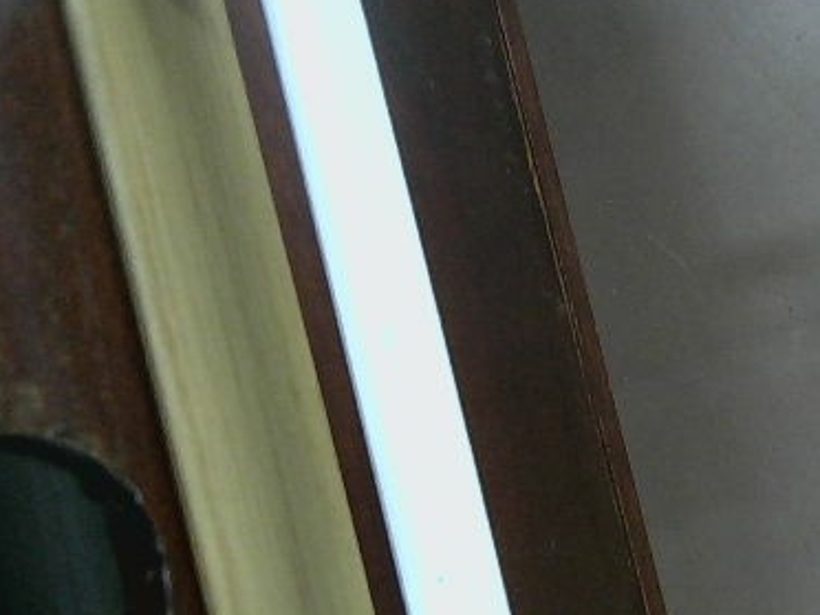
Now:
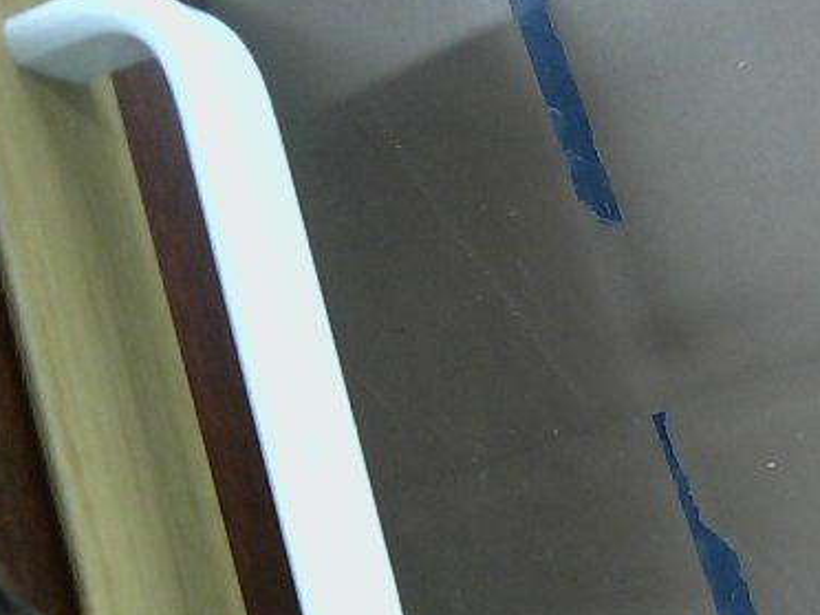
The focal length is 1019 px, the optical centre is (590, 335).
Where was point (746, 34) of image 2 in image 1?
out of view
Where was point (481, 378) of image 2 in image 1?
[796, 228]
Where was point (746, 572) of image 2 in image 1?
out of view
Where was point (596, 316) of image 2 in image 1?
out of view
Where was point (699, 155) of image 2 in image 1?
out of view
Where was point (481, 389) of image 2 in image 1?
[796, 240]
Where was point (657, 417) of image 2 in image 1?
out of view
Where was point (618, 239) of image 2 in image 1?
out of view
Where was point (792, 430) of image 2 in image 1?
out of view
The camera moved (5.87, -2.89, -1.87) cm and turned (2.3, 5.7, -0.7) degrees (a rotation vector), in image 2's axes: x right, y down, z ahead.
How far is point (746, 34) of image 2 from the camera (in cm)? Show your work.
Match in image 1: out of view, so can't triangulate
Depth by eye ≈ 26.2 cm
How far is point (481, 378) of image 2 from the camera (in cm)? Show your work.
Match in image 1: (796, 228)
Lens distortion: small
Corrected for the turn = (796, 228) rotated by (-2.3, -5.7, 0.7) degrees = (693, 272)
Shift in x = 693 - 481 = 212 px
Pixels from centre = 693 - 590 = 103 px
Depth = (focal length * move right - pixels from centre * move ahead) / shift = (1019 * 5.87 - 103 * (-1.87)) / 212 = (5981.53 - (-192.61)) / 212 = 6174.14 / 212 = 29.1 cm
